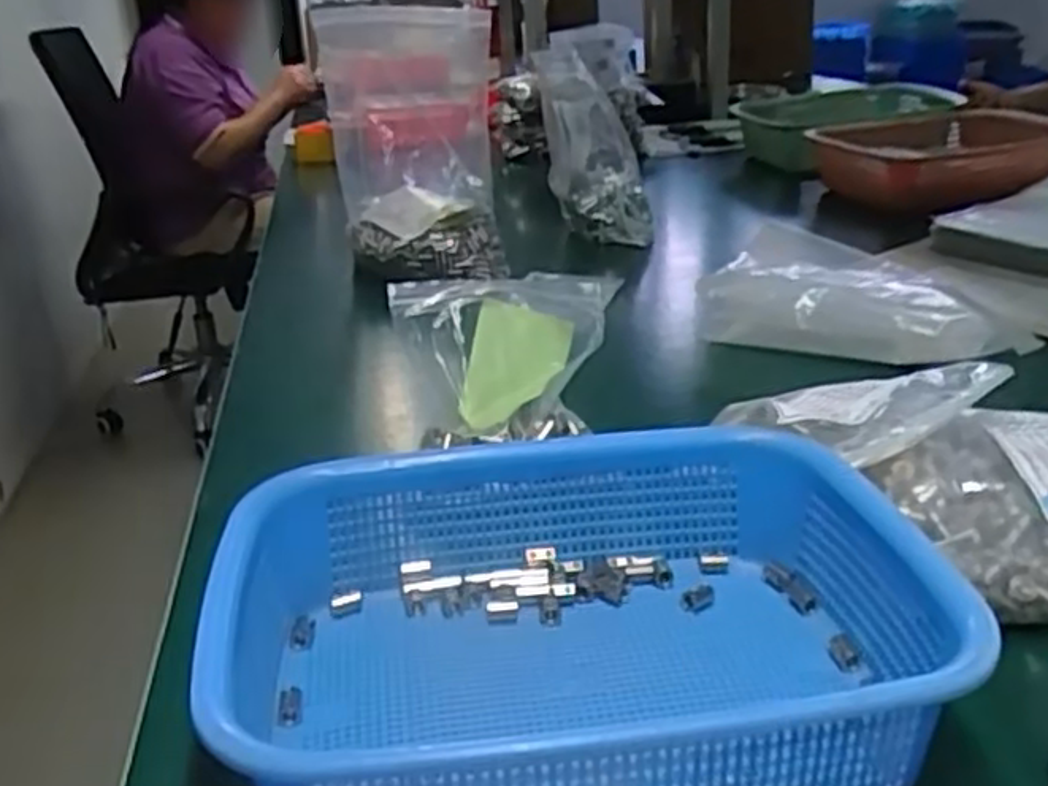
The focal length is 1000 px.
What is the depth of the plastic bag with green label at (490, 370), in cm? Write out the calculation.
Edges: (387, 290), (617, 290)
True size: about 14.9 cm
Size in pixels = 617 - 387 = 230 px
Distance from the camera = focal length * true size / size in pixels = 1000 * 14.9 / 230 = 64.8 cm
